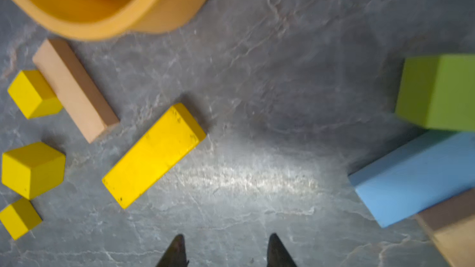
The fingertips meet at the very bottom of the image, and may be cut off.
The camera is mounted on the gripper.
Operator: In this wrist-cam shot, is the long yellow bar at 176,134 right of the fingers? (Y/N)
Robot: N.
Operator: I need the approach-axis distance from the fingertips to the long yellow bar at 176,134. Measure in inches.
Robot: 2.6 in.
